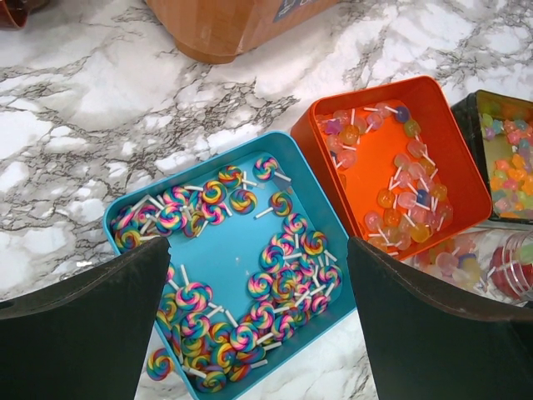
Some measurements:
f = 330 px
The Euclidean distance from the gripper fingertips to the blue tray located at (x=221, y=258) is 18.1 centimetres.
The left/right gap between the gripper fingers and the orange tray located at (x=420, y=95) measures 19.9 centimetres to the right.
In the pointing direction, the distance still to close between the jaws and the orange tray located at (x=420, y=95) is 28.6 centimetres.
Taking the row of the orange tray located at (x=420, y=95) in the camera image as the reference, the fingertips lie below it.
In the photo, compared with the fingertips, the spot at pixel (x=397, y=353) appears lower.
